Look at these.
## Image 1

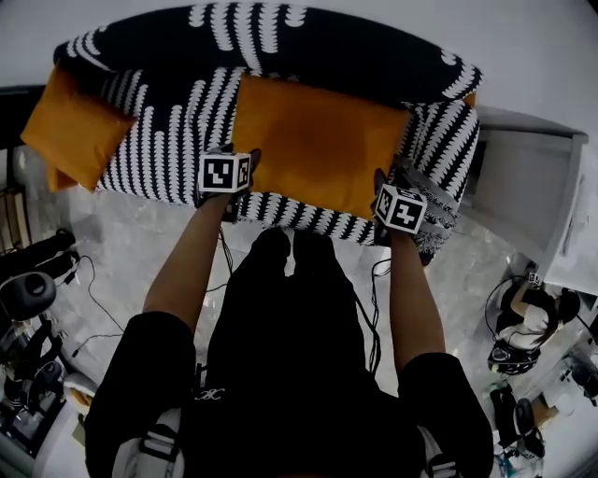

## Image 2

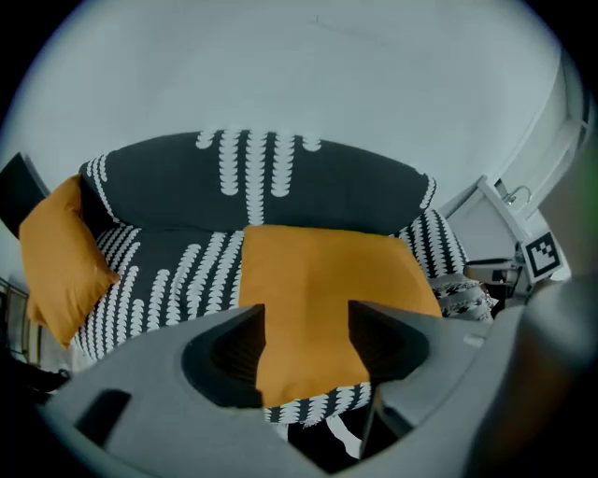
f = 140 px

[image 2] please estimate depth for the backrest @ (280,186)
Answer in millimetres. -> 349 mm
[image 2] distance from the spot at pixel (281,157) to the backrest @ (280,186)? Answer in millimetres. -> 72 mm
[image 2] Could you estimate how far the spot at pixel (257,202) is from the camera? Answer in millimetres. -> 374 mm
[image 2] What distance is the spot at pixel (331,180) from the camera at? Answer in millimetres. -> 353 mm
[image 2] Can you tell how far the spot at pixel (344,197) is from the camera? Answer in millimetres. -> 386 mm
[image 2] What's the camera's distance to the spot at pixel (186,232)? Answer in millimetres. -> 402 mm
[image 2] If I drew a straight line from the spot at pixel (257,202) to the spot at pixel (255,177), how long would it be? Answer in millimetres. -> 71 mm
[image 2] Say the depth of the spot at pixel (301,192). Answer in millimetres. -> 367 mm
